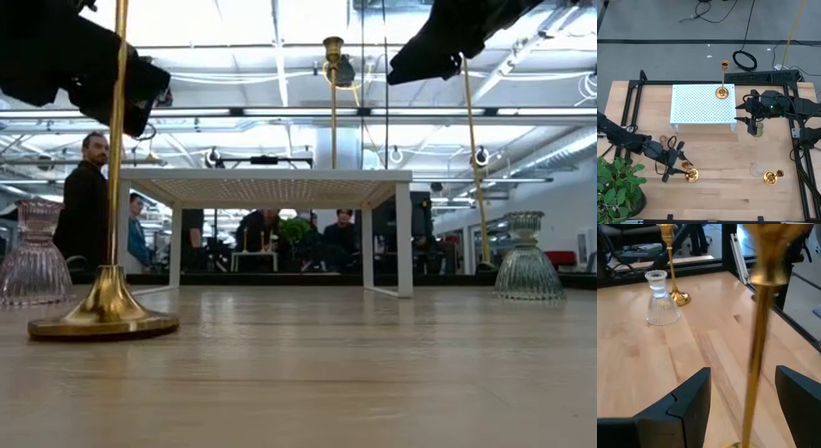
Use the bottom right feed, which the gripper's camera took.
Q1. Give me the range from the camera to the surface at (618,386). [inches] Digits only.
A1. 11.2

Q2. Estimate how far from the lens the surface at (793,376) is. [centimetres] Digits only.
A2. 8.6

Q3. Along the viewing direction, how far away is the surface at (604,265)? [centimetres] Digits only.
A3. 54.0

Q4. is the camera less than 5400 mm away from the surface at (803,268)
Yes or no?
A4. yes

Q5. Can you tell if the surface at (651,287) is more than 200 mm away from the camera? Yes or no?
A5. yes

